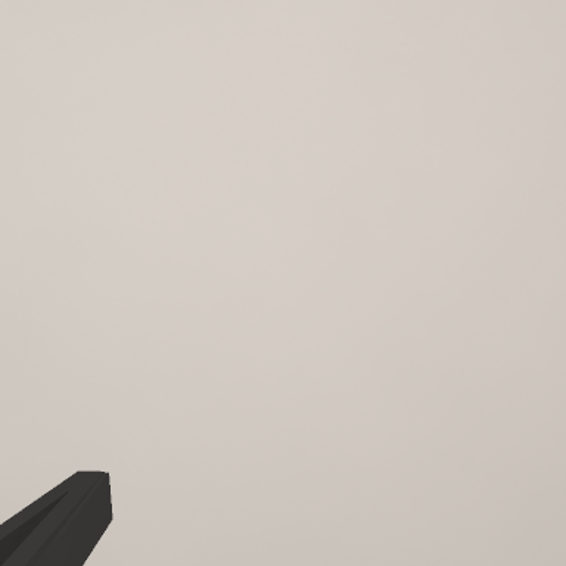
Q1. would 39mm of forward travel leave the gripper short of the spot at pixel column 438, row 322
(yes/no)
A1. Yes.

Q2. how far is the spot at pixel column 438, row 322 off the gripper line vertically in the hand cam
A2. 16mm up.

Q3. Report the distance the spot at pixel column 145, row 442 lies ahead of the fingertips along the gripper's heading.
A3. Around 52mm.

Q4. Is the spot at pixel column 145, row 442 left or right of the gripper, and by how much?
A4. 58mm to the left.

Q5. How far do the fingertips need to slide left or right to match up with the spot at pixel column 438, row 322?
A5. 19mm to the right.

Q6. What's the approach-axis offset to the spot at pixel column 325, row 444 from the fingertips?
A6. Around 53mm.

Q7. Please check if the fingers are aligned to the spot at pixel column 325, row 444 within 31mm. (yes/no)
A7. Yes.

